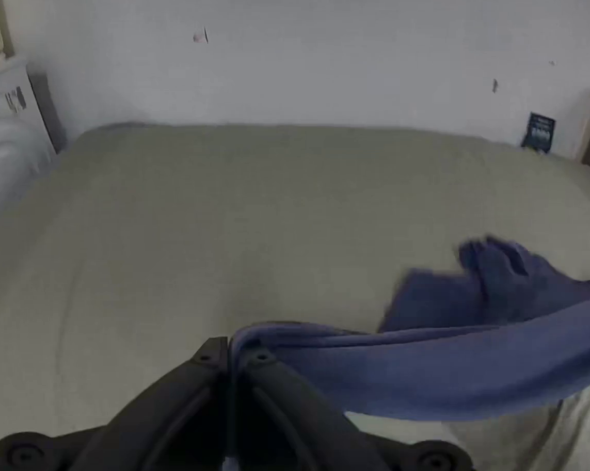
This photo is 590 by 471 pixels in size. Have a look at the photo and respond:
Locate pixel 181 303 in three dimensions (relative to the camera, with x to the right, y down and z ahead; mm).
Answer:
(-141, 90, 348)

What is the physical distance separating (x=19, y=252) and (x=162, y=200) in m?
0.304

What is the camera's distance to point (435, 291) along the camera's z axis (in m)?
0.370

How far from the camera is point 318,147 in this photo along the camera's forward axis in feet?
2.296

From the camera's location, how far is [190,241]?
1.410 ft

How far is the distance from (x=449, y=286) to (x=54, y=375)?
52.2 centimetres

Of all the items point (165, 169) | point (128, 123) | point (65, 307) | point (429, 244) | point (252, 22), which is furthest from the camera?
point (128, 123)

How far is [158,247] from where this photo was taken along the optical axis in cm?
41.5

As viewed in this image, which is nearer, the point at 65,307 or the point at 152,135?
the point at 65,307

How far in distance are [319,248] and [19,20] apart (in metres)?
1.274

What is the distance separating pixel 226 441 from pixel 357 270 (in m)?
0.344

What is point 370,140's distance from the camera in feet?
2.453

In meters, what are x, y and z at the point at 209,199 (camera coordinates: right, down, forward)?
(-0.155, -0.067, 0.516)

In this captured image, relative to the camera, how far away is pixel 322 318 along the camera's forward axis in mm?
350

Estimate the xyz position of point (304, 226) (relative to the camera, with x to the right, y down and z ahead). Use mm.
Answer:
(16, -14, 472)

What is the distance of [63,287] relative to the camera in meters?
0.336

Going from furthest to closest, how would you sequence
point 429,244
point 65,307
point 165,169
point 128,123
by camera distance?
point 128,123 > point 165,169 > point 429,244 > point 65,307

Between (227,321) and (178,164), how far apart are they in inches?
16.75

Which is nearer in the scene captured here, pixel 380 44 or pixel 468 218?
pixel 468 218

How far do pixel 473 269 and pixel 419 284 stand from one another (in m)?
0.104

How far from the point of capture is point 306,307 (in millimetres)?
361

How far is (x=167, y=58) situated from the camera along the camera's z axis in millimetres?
730

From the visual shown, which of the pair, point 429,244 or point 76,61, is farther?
point 76,61
